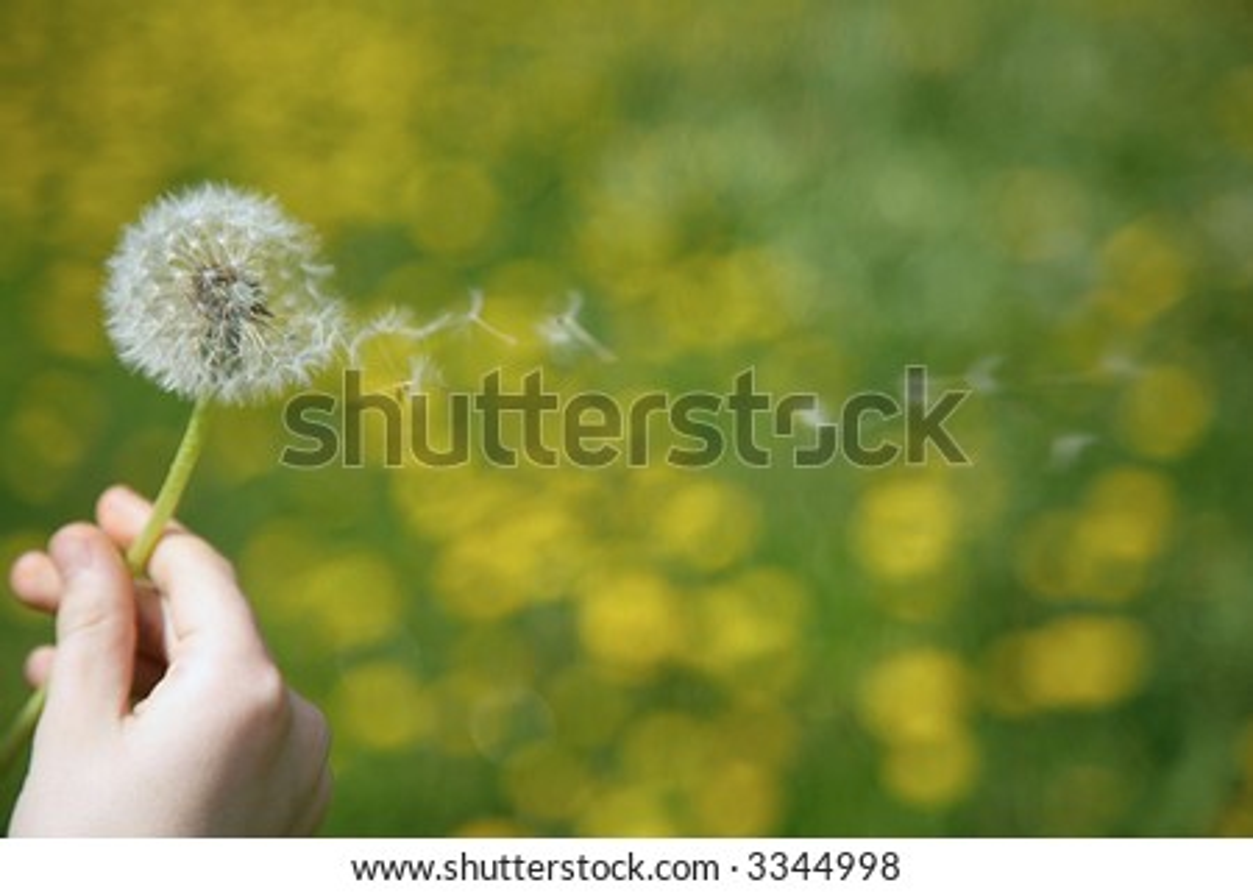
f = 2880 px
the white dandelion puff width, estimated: 4.3 centimeters
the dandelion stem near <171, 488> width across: 0.4 centimeters
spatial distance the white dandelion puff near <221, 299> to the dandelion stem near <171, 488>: 4.3 centimeters
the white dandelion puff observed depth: 58.1 centimeters
